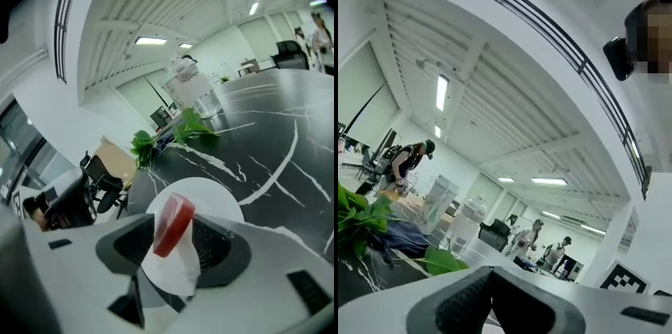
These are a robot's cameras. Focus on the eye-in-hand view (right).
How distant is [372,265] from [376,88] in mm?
4517

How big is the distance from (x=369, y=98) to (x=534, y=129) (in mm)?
3993

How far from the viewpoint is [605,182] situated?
2739mm

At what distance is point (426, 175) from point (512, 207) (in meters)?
3.54

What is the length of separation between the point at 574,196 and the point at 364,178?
6077mm

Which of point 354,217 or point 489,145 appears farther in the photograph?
point 489,145

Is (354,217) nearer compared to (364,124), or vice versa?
(354,217)

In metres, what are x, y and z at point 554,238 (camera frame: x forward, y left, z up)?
(4.911, -1.870, -2.538)

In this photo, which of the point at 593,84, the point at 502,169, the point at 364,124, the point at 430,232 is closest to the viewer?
the point at 430,232

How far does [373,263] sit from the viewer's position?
0.15 meters

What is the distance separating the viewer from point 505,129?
10.969ft

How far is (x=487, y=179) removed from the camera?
5496mm

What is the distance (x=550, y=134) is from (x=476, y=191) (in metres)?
3.65

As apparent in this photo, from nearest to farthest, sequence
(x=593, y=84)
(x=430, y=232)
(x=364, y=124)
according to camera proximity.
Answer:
(x=430, y=232) → (x=593, y=84) → (x=364, y=124)

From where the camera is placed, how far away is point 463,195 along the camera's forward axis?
5394mm

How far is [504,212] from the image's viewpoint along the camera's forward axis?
5.36 metres

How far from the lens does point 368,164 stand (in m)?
3.21

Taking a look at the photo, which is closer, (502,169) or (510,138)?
(510,138)

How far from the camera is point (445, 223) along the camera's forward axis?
2.037 feet

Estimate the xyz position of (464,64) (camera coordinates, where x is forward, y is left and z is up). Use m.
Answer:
(2.073, 0.579, 1.597)

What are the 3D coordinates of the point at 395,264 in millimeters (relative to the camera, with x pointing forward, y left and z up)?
(182, 195, -166)

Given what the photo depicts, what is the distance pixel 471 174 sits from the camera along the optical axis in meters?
5.53

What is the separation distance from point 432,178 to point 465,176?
129.9cm
